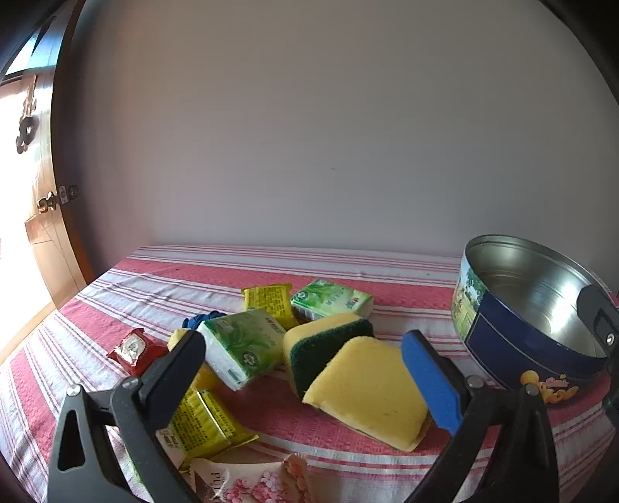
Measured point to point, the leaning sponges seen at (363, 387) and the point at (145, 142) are 57.7 cm apart.
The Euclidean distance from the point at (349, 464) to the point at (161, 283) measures 34.6 cm.
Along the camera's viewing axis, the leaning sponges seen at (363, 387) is 11.6 cm out.
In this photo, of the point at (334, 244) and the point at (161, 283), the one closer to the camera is the point at (161, 283).
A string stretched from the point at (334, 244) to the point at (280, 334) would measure 24.1 cm.
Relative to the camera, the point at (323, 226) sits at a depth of 38.4 cm.
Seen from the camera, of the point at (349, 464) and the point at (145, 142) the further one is the point at (145, 142).
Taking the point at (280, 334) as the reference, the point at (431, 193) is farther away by 12.8 cm.
